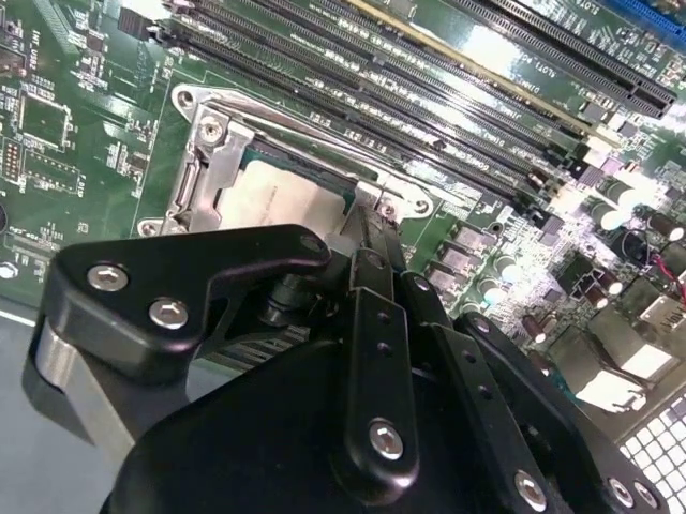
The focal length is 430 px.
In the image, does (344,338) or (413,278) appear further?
(413,278)

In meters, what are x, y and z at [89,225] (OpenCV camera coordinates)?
(-0.104, -0.012, 0.174)

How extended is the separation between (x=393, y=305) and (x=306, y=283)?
0.075ft

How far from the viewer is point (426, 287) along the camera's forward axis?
0.13 m

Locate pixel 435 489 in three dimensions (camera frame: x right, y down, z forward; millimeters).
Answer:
(15, 37, 67)

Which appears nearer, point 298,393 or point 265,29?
point 298,393

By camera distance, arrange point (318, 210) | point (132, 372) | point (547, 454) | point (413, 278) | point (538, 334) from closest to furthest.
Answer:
point (132, 372) → point (547, 454) → point (413, 278) → point (318, 210) → point (538, 334)

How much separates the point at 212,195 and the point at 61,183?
6.3 cm

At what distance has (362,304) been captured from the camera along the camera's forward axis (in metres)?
0.09

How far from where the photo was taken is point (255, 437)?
62 millimetres

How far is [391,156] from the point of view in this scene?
0.16 m

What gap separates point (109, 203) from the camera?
0.556ft

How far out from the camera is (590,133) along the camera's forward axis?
139mm

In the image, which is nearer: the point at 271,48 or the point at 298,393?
the point at 298,393

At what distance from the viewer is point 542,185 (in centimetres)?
15.2

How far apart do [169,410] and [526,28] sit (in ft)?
0.47

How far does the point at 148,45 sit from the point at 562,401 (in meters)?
0.16

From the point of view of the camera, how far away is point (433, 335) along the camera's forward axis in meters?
0.10

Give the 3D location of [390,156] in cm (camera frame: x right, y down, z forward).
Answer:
(1.8, -3.6, 15.7)

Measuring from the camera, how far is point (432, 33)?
13.8 cm

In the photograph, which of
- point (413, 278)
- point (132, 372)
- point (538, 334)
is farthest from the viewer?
point (538, 334)

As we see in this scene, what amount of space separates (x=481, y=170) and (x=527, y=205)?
21 mm

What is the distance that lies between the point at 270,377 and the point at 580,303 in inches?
6.51
